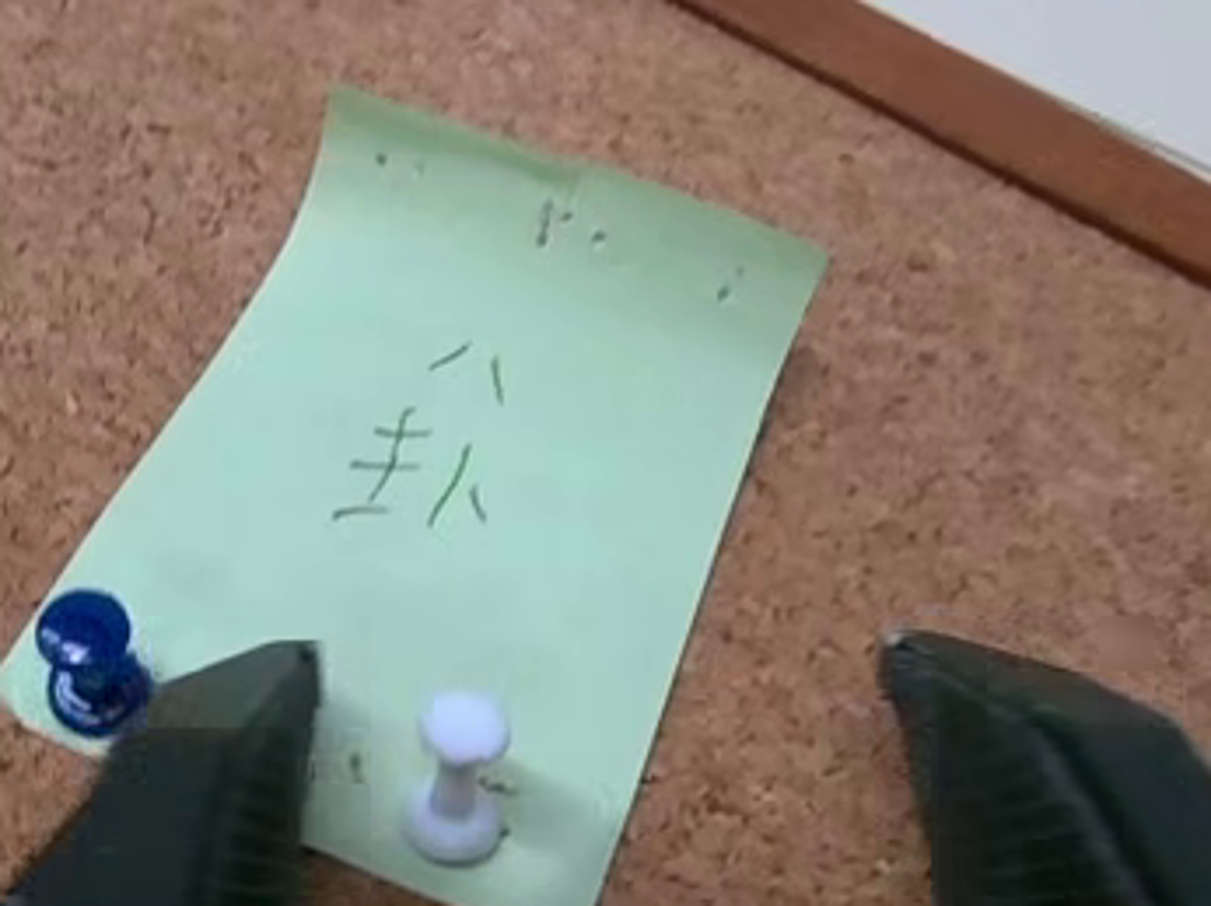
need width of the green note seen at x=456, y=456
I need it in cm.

about 5.1 cm

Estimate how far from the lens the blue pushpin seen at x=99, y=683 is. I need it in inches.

about 4.1 in

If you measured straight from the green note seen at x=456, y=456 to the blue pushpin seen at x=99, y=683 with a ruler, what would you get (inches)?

about 1.6 in

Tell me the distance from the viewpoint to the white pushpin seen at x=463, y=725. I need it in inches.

about 3.9 in

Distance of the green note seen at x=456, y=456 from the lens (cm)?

about 12.9 cm

